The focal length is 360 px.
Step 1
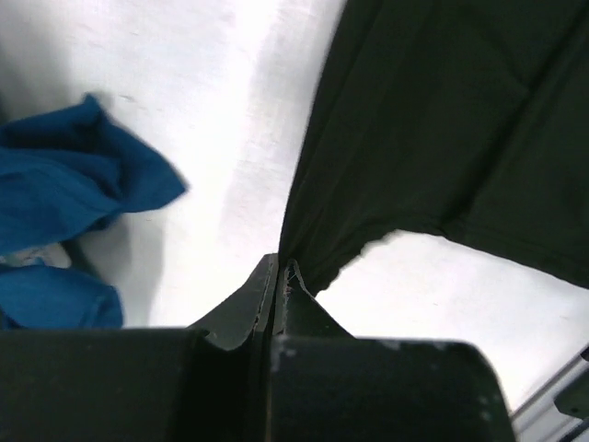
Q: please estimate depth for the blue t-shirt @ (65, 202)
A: 0.219 meters
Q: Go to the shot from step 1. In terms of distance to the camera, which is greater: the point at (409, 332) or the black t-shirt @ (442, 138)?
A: The point at (409, 332)
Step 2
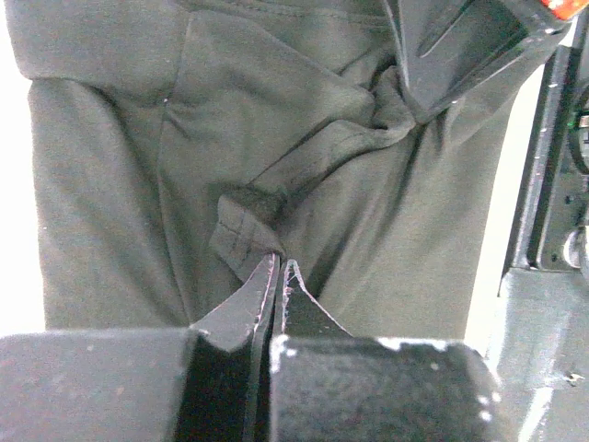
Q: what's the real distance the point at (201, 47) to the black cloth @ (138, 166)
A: 0.059 meters
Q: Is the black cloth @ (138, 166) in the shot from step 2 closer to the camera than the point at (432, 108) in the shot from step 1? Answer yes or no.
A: Yes
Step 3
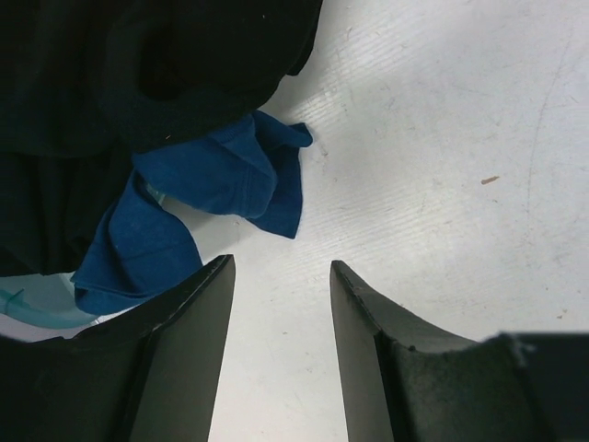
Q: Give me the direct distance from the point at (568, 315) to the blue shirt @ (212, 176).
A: 0.300 meters
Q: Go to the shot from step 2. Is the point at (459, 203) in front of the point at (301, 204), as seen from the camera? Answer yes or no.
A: No
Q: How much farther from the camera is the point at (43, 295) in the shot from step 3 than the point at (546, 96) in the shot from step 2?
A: 0.059 meters
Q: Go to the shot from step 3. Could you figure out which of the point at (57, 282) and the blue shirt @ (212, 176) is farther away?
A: The point at (57, 282)
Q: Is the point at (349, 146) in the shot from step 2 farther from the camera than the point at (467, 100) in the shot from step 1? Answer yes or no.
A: No
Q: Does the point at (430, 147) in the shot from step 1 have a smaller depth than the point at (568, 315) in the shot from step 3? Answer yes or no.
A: Yes
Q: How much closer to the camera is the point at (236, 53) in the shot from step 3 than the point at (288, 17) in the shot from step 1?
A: 0.041 meters
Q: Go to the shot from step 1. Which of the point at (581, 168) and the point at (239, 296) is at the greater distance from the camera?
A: The point at (581, 168)
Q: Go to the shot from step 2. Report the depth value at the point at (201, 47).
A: 0.157 meters
